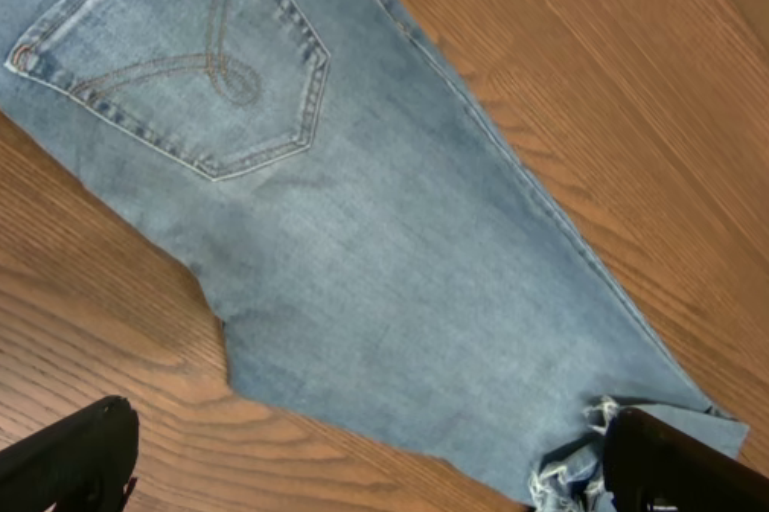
Operator: State the up/down offset of the back pocket from the gripper's pointing line in the gripper's frame.
Robot: In the gripper's frame, the back pocket sits relative to its pointing line, up or down, at 4.9 centimetres up.
Operator: Please give the horizontal and the vertical move that line up the jaws with the denim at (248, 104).
Robot: To aim the arm at the denim, jog it 8.0 centimetres to the left and 1.8 centimetres up.
Operator: The back pocket — how far ahead of the fingertips along the approach axis?
Robot: In the gripper's forward direction, the gap from the tips to the back pocket measures 24.7 centimetres.
Operator: Advance the TCP 40 centimetres along its approach direction: would it remain short of the denim? True or false?
Robot: False.
